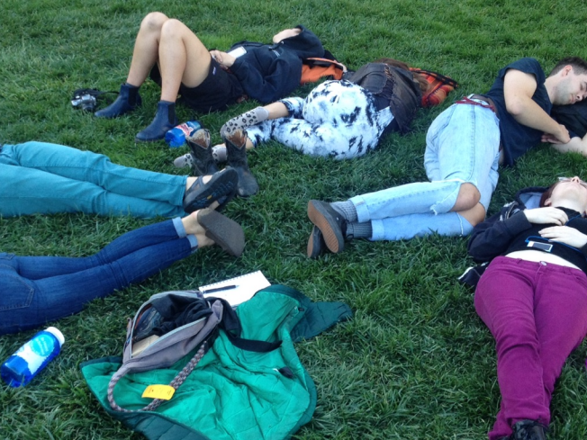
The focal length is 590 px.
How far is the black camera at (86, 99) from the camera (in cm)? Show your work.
Endpoints: (71, 100), (98, 100)
Real size ≈ 25.5 cm
Size in the image = 98 - 71 = 27 px
Distance from the camera = focal length × real size / size in the image = 590 × 25.5 / 27 = 557.2 cm
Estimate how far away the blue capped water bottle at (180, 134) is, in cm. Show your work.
Endpoints: (166, 143), (199, 123)
Real size ≈ 33.1 cm
Size in the image = √((199 - 166)² + (143 - 123)²) = 39 px
Distance from the camera = focal length × real size / size in the image = 590 × 33.1 / 39 = 500.7 cm
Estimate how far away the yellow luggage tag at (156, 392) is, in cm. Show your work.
Endpoints: (144, 389), (174, 393)
Real size ≈ 14.6 cm
Size in the image = √((174 - 144)² + (393 - 389)²) = 30 px
Distance from the camera = focal length × real size / size in the image = 590 × 14.6 / 30 = 287.1 cm
